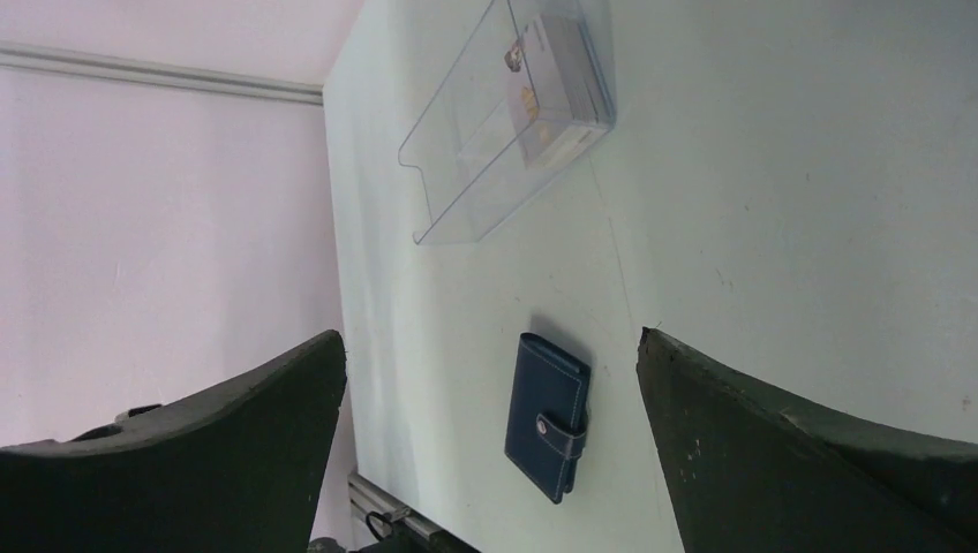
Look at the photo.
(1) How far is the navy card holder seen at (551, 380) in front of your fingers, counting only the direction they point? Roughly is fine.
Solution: 9 centimeters
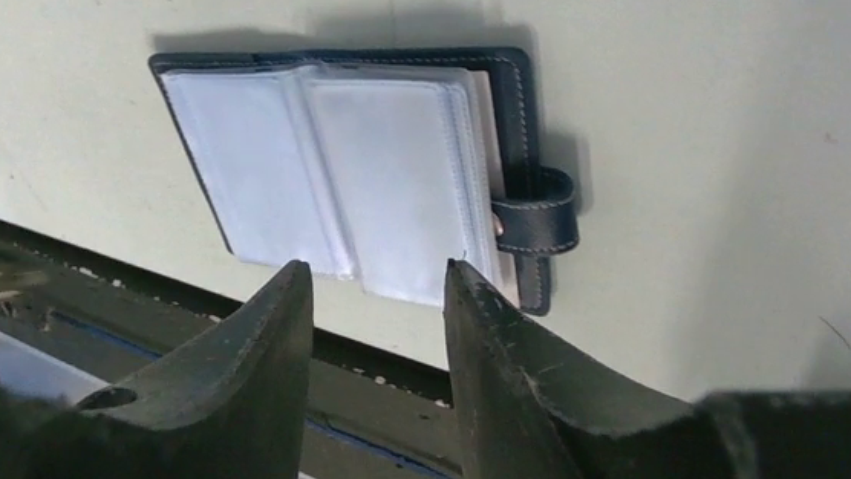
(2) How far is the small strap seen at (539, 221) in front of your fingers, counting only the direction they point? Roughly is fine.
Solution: 4 centimeters
